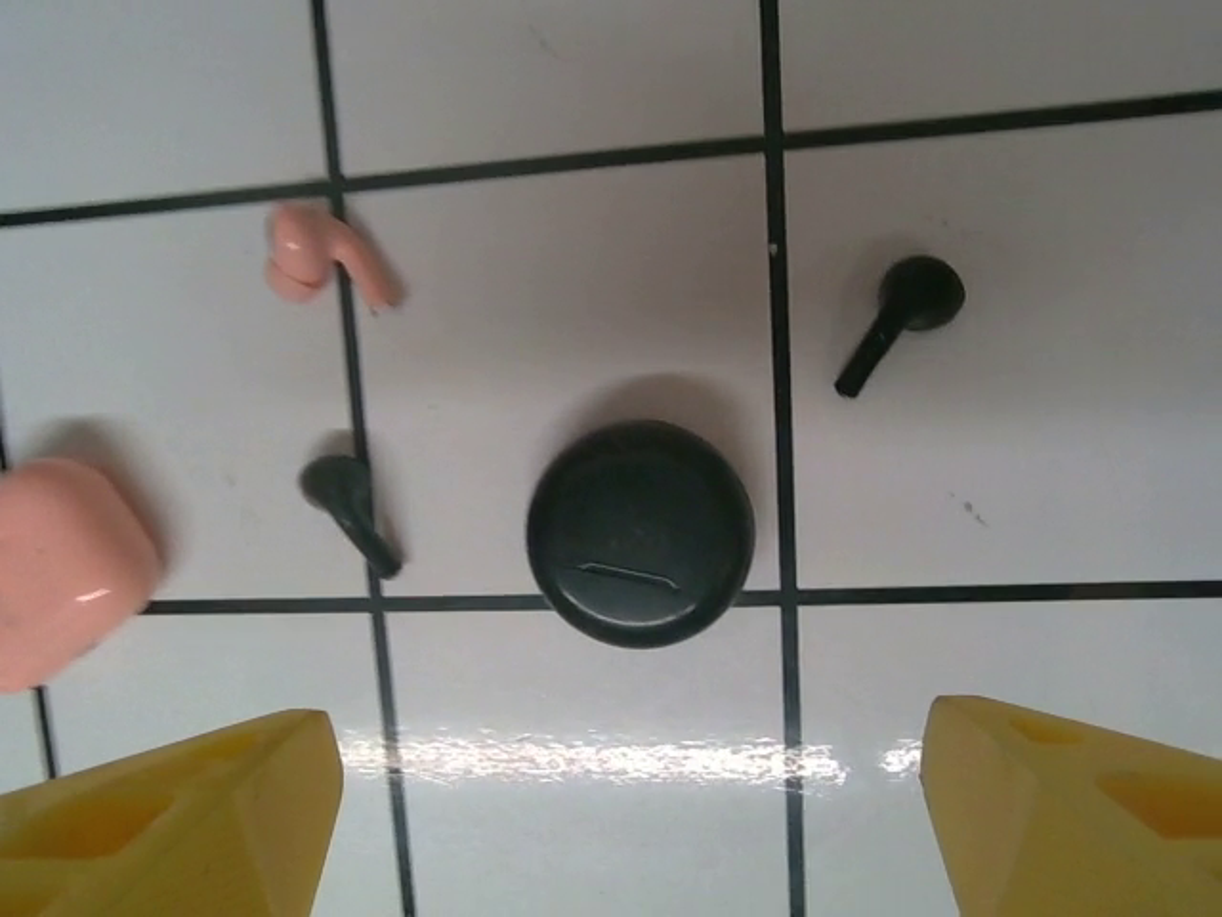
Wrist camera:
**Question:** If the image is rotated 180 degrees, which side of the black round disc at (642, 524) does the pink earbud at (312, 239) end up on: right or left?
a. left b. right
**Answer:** b. right

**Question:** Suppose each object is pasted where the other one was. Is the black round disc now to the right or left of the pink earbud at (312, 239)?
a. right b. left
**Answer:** b. left

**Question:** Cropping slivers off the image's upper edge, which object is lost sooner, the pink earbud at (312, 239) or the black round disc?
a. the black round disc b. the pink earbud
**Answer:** b. the pink earbud

